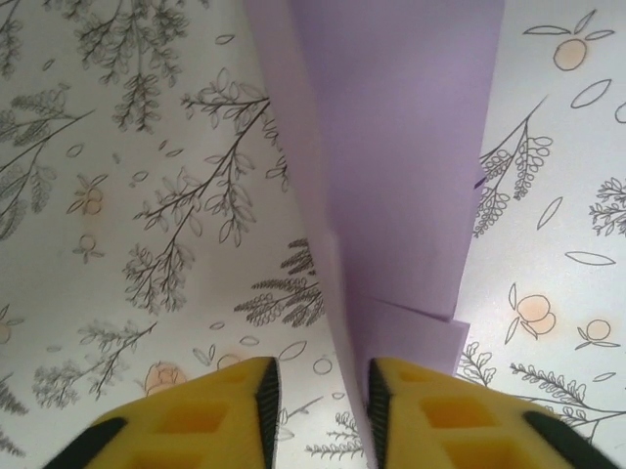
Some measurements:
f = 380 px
- hand lined up w/ the paper plane near 401,147 to within 30 mm?
= no
- In the approach direction, what's the distance between the fingertips and the paper plane near 401,147, in millimeters? Number only.
= 44
